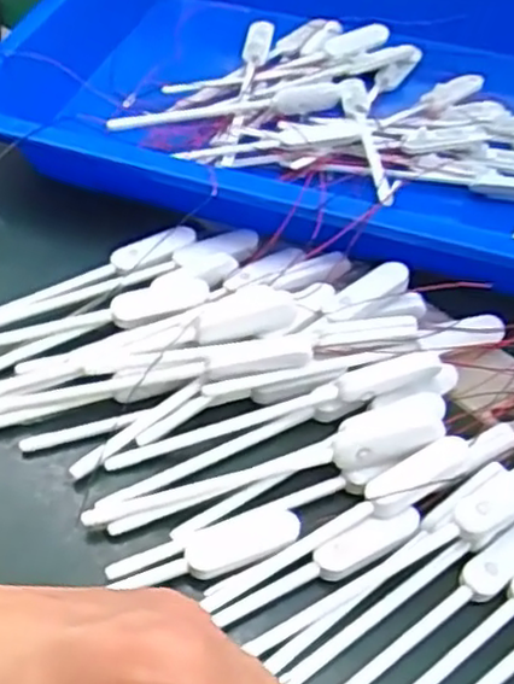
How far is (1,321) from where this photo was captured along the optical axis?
0.385 metres

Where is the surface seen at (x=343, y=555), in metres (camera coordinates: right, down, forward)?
(0.033, 0.081, 0.310)

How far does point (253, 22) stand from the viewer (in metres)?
0.547

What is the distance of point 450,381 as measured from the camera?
36.7cm

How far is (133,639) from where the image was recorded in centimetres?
18.7

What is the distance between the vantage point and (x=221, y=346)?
35.6cm

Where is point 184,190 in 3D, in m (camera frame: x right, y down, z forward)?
(-0.035, -0.071, 0.406)

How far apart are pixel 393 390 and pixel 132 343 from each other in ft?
0.376

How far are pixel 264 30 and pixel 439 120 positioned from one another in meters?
0.125

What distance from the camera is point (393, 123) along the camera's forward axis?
19.03 inches

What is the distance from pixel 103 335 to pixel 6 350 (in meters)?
0.044

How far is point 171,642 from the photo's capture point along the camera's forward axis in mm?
187

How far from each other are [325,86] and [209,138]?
96 mm

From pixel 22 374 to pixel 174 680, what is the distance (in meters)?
0.209

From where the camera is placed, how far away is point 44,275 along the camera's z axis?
41.1 cm

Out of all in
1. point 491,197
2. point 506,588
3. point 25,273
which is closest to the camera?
point 506,588

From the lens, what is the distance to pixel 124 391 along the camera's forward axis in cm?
35.5

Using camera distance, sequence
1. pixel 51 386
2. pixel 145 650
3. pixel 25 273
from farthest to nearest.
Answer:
pixel 25 273
pixel 51 386
pixel 145 650

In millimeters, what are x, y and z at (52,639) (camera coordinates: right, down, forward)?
(-49, 71, 190)

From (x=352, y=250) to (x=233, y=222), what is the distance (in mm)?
68

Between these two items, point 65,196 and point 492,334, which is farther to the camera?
point 65,196

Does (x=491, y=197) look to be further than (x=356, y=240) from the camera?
Yes

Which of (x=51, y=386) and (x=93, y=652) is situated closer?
(x=93, y=652)
